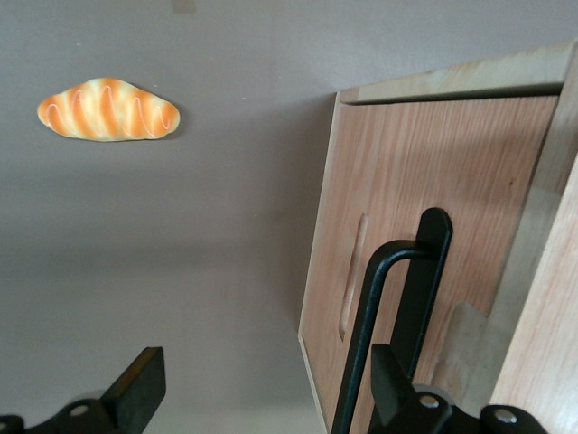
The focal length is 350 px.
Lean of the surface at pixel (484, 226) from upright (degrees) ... 2
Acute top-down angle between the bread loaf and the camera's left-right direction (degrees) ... 1
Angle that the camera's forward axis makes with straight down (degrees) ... 18
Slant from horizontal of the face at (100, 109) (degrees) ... 1
